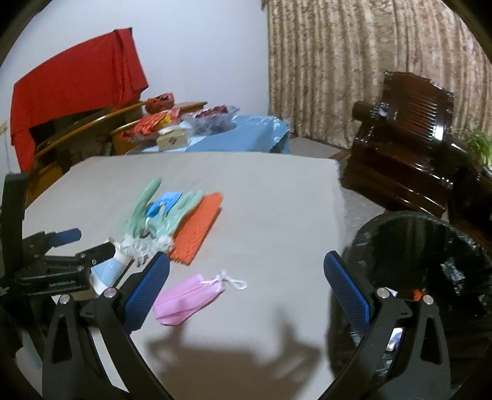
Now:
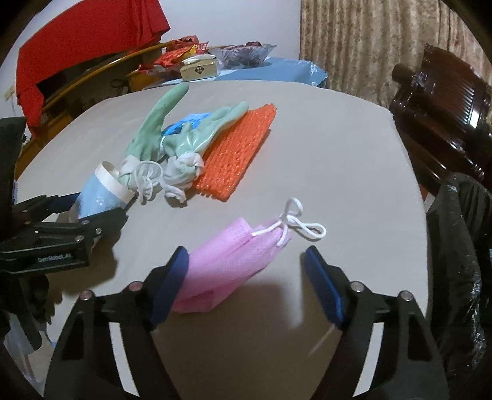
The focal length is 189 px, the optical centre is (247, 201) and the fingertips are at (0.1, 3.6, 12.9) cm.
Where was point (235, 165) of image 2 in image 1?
[193, 242]
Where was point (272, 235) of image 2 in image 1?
[213, 286]
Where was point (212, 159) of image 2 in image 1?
[180, 237]
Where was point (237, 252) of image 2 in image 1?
[193, 294]
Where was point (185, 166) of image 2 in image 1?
[162, 246]
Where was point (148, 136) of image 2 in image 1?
[137, 220]
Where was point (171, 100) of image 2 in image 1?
[150, 192]
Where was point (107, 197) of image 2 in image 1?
[115, 262]
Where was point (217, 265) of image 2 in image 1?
[182, 297]
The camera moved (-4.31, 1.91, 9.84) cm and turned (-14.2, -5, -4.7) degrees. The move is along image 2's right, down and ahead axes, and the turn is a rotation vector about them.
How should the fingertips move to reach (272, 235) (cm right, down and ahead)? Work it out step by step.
In image 1: (213, 286)
Lens distortion: too large to triangulate
Depth by eye ≈ 12.9 cm
Right of the camera = (x - centre x) × depth / focal length = (272 - 247) × 12.9 / 189 = 1.7 cm
Down from the camera = (y - centre y) × depth / focal length = (235 - 201) × 12.9 / 189 = 2.3 cm
Offset = (right, down, depth) - fingertips = (1.7, 2.3, 12.9) - (0.1, 3.6, 12.9) = (1.6, -1.3, 0.0) cm
Would the fingertips close on that exact spot? maybe
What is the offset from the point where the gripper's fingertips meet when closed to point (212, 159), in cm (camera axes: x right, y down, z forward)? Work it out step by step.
In image 1: (180, 237)
Lens distortion: too large to triangulate
Depth by eye ≈ 17.3 cm
Right of the camera ≈ -3.2 cm
Down from the camera ≈ -4.0 cm
Offset = (right, down, depth) - fingertips = (-3.2, -4.0, 17.3) - (0.1, 3.6, 12.9) = (-3.3, -7.6, 4.4) cm
Would the fingertips close on that exact spot? no
